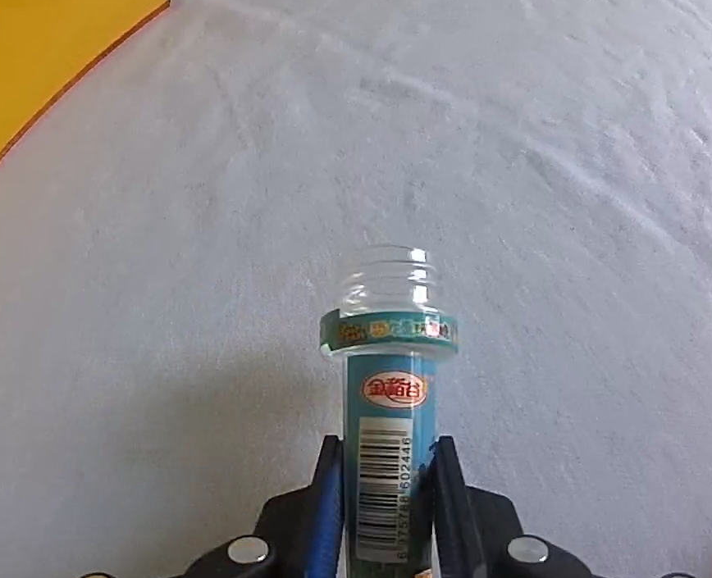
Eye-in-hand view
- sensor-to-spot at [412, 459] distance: 4 inches
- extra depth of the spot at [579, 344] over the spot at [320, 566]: 3 inches
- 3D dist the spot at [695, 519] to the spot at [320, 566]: 5 inches
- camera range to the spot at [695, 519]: 5 inches
